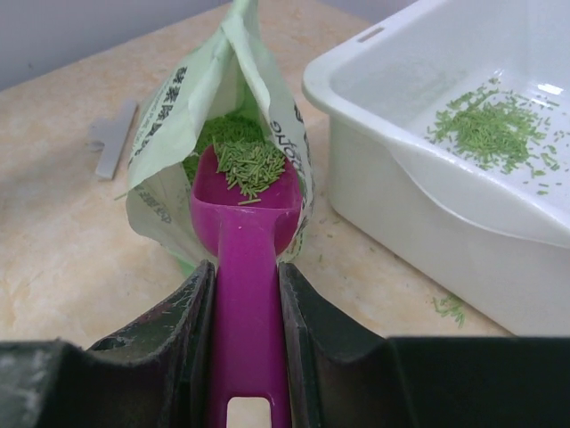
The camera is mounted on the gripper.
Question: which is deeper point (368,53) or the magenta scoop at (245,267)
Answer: That would be point (368,53).

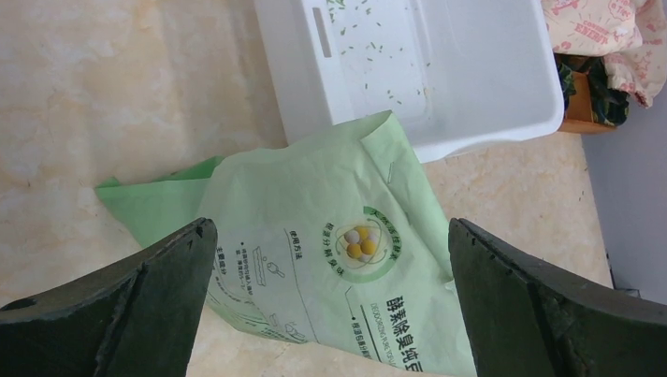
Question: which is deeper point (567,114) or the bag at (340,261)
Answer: That would be point (567,114).

